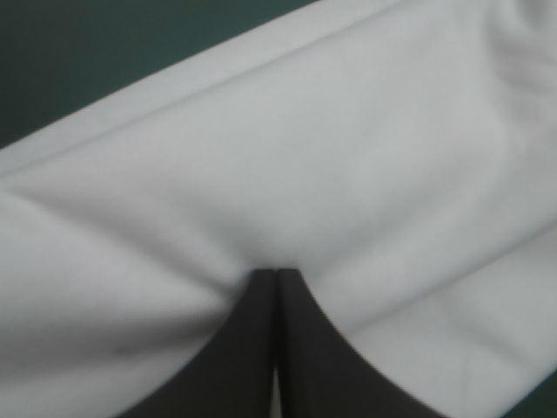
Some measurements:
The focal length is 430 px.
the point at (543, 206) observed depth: 5 in
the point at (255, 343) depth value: 3 in
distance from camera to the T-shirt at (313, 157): 5 in
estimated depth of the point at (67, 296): 4 in
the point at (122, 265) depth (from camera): 4 in
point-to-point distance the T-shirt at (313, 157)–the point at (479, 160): 2 in
